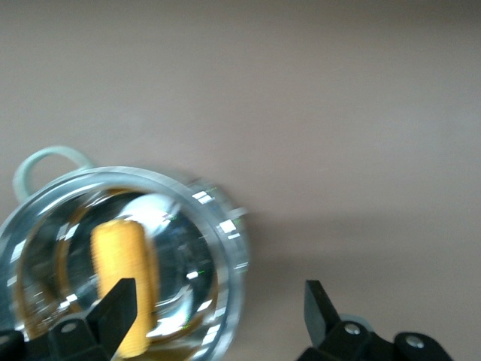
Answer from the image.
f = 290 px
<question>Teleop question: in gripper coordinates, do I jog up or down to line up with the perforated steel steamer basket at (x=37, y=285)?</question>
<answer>down</answer>
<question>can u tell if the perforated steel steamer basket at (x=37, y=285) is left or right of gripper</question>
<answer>left</answer>
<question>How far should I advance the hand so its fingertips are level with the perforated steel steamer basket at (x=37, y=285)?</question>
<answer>12.1 cm</answer>
